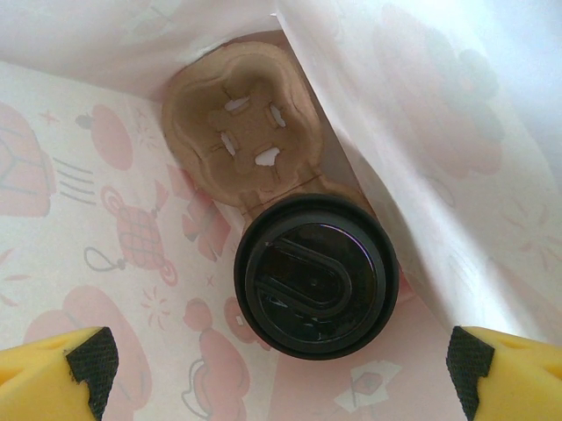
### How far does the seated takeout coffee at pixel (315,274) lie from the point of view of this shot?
about 173 millimeters

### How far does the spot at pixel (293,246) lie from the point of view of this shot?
about 173 millimeters

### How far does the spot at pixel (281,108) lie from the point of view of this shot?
about 263 millimeters

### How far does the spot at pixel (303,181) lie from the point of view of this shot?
about 261 millimeters

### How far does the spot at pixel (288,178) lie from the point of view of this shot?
about 265 millimeters

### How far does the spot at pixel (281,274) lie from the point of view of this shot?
about 176 millimeters

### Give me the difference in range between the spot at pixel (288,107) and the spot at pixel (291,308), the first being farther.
about 73 millimeters

